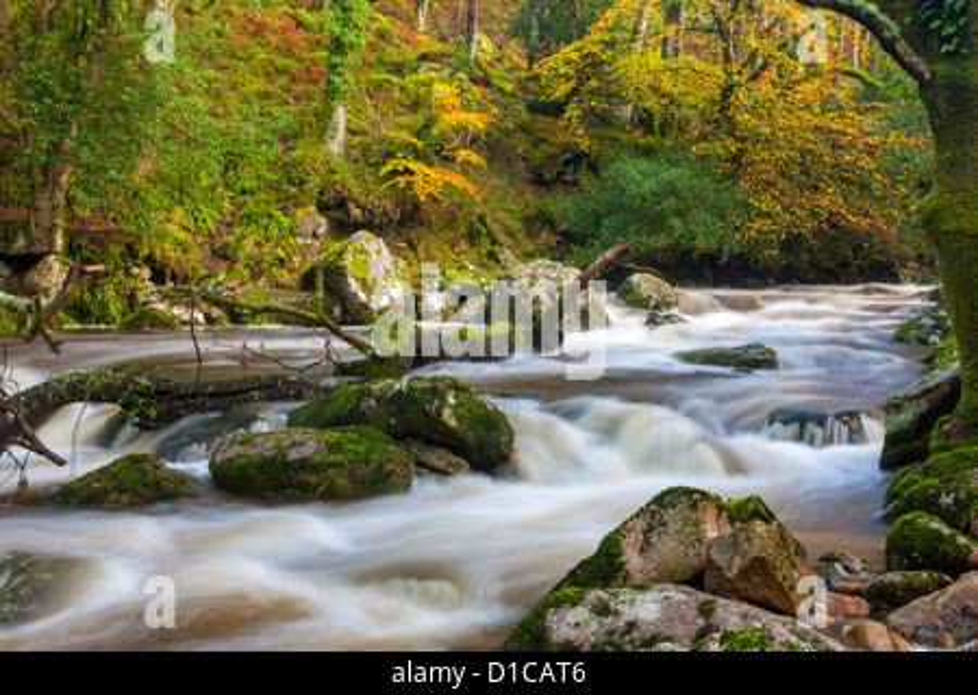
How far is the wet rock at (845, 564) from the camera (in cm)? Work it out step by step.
Edges: (814, 566), (876, 568)
True span: about 35.2 cm
Apparent span = sqrt((876 - 814)^2 + (568 - 566)^2) = 62 px
Focal length: about 670 px
Distance from the camera = focal length * true span / apparent span = 670 * 35.2 / 62 = 380.4 cm
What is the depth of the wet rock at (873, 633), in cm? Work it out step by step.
Edges: (842, 639), (909, 643)
True span: about 29.7 cm
Apparent span = sqrt((909 - 842)^2 + (643 - 639)^2) = 67 px
Distance from the camera = focal length * true span / apparent span = 670 * 29.7 / 67 = 297.0 cm
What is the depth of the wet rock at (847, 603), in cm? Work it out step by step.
Edges: (825, 603), (870, 608)
True span: about 22.4 cm
Apparent span = sqrt((870 - 825)^2 + (608 - 603)^2) = 45 px
Distance from the camera = focal length * true span / apparent span = 670 * 22.4 / 45 = 333.5 cm
